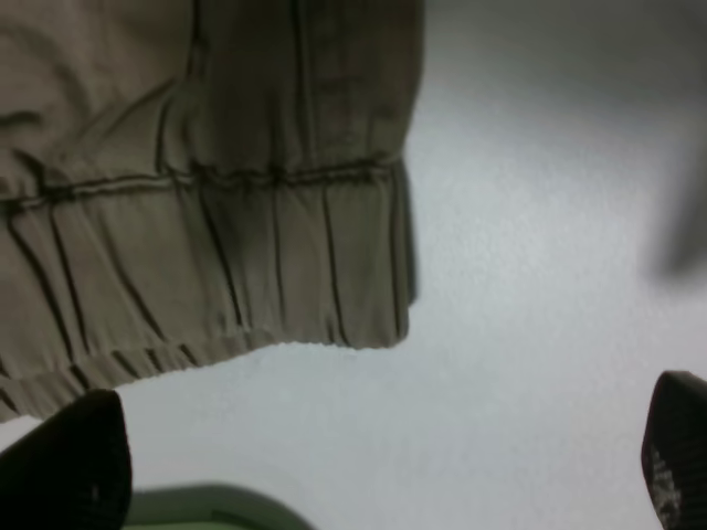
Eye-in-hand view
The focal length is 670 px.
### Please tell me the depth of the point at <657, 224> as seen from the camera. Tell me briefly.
It's roughly 13.2 cm from the lens.

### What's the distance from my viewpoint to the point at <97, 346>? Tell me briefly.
Maybe 17.2 cm.

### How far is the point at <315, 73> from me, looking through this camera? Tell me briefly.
Approximately 13.5 cm.

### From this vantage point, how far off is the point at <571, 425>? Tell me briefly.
It's 16.0 cm away.

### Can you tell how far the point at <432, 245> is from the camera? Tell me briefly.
Roughly 14.8 cm from the viewpoint.

